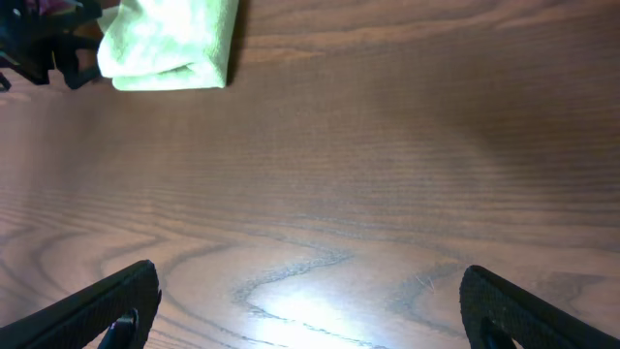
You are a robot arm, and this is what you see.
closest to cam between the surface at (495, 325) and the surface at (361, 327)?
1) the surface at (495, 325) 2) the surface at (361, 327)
1
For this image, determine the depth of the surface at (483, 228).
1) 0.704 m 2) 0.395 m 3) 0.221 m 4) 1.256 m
3
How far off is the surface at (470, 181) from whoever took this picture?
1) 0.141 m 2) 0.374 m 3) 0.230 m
3
